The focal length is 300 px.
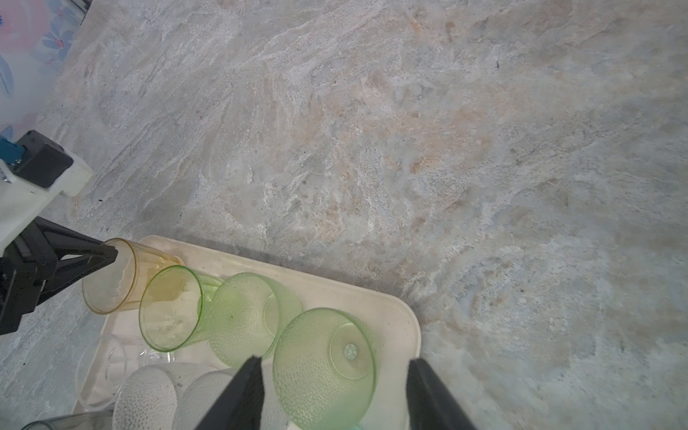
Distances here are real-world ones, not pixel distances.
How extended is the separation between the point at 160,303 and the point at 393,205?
25.5cm

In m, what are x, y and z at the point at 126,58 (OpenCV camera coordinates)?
(-0.402, -0.271, 0.535)

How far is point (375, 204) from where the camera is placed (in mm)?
345

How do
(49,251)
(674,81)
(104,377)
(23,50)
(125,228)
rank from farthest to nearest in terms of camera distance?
(23,50) > (125,228) > (104,377) > (674,81) > (49,251)

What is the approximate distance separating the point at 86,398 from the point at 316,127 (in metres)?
0.43

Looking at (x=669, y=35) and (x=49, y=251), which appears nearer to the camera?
(x=49, y=251)

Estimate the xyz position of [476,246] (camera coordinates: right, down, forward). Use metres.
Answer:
(0.133, 0.029, 0.308)

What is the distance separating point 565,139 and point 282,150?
1.051 ft

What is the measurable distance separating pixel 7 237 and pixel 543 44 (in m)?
0.54

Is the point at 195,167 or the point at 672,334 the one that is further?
the point at 195,167

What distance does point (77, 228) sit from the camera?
458mm

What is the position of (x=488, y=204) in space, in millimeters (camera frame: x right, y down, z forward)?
(148, -10, 314)

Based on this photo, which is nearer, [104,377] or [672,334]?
[672,334]

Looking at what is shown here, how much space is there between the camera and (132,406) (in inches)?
10.68

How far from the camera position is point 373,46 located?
401mm

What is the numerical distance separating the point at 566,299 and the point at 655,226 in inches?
3.83

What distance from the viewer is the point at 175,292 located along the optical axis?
29.1 centimetres

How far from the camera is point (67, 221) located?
46.8cm

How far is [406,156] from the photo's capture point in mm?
350

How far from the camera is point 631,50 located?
1.036ft

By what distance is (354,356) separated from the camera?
0.699 ft

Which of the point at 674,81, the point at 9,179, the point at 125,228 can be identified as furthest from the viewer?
the point at 125,228

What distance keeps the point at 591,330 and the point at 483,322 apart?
8.5 cm
